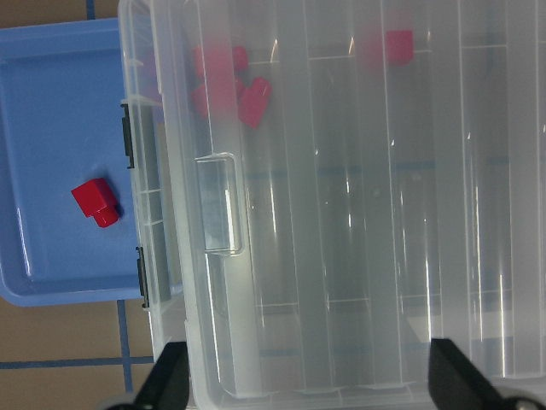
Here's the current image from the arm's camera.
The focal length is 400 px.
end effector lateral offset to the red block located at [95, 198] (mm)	left by 228
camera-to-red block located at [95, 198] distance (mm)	471
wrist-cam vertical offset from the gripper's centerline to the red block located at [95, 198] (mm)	up by 32
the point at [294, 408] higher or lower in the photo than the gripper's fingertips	lower
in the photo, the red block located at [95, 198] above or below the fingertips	above
